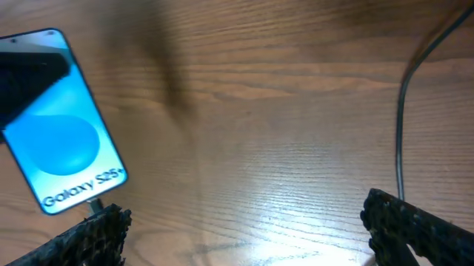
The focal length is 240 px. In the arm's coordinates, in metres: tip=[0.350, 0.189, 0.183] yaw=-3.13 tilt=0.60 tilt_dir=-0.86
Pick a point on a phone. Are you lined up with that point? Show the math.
Phone: pixel (60, 142)
Going straight down, the gripper lands at: (304, 166)
Offset right in the picture ≈ -0.195 m
Offset up in the picture ≈ 0.025 m
Picture right, in the arm's axes = (cos(yaw), sin(yaw)) = (cos(-3.13), sin(-3.13)) = (-1.000, -0.012)
Picture up, in the arm's axes = (-sin(yaw), cos(yaw)) = (0.012, -1.000)
Move = offset right · picture right + offset up · picture up = -0.195 · (-1.000, -0.012) + 0.025 · (0.012, -1.000) = (0.195, -0.023) m
Goal = tip + move = (0.350, 0.189) + (0.195, -0.023) = (0.545, 0.166) m
Length of the move = √(0.195² + (-0.023)²) = 0.196 m
Lined up (within 0.02 m)? 0.196 ≥ 0.02, so no
